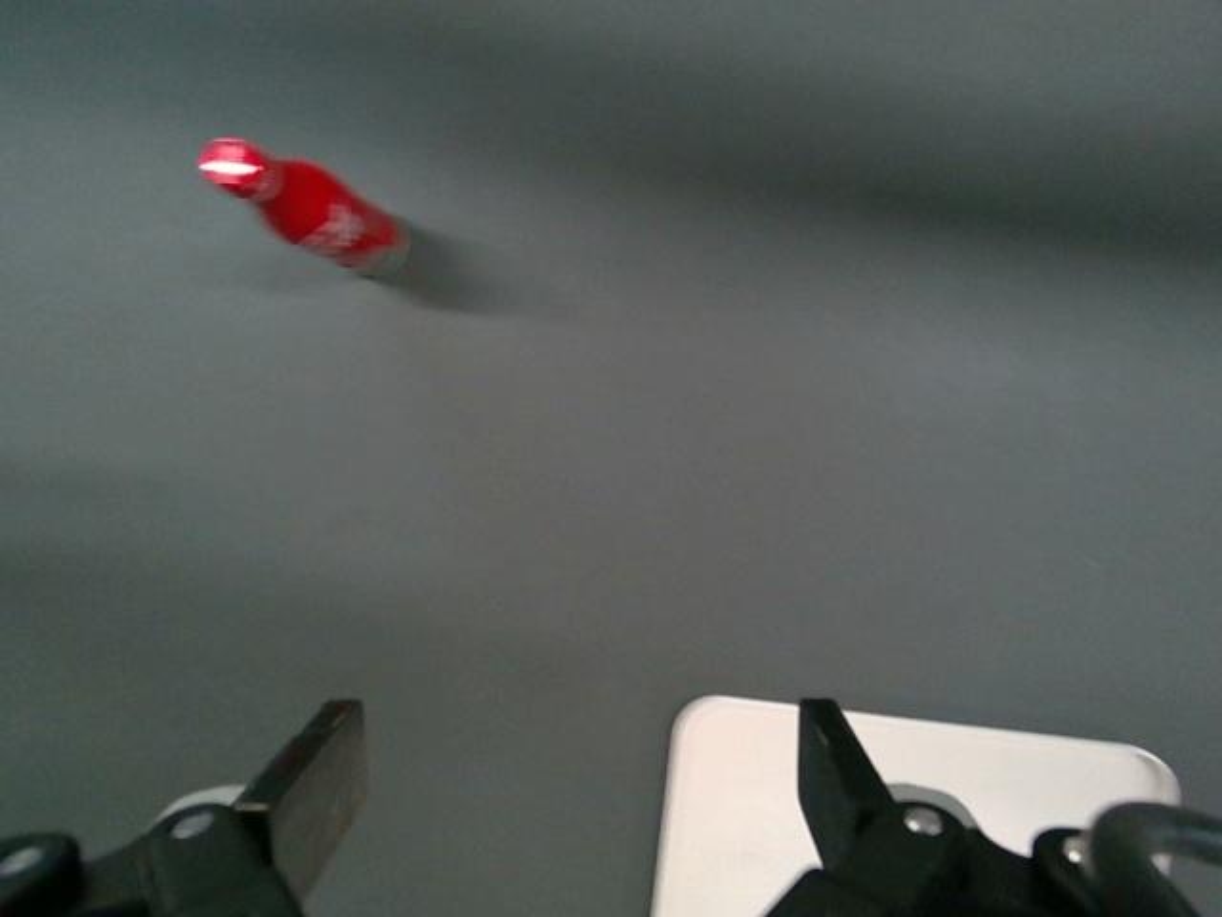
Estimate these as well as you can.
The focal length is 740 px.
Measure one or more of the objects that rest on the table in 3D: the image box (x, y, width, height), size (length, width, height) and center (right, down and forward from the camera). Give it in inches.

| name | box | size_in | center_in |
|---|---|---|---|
| red bottle | [199, 138, 210, 139] | [2.0, 1.7, 7.3] | [-7.0, -5.9, 18.5] |

